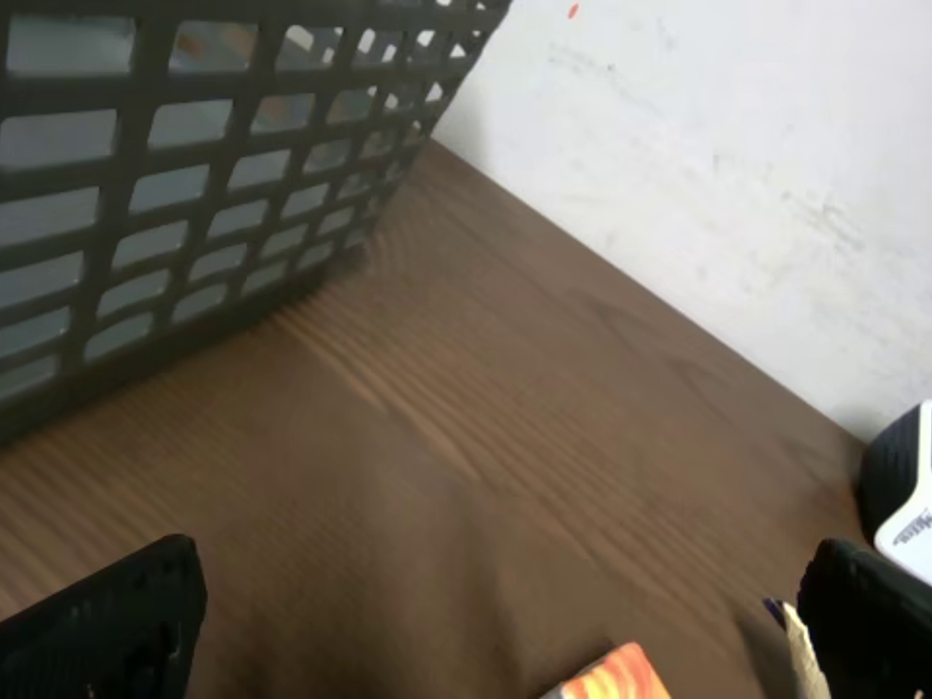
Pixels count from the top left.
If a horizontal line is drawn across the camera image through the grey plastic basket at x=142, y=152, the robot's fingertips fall below it.
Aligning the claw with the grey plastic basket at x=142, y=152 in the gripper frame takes 0.092 meters to the left and 0.047 meters up.
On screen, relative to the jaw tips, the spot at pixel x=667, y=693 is lower.
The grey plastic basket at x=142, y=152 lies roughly 0.142 meters from the fingertips.
